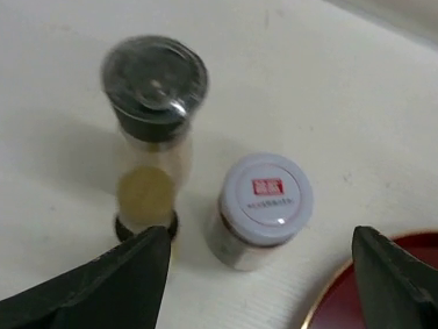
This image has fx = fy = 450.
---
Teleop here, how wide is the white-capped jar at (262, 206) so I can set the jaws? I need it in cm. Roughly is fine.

6 centimeters

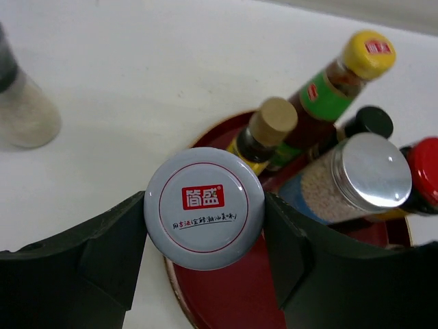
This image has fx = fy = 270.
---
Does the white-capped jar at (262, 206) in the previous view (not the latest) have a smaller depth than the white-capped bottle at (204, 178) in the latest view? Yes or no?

no

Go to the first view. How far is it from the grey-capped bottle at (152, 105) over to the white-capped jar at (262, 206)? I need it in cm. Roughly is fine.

9 centimeters

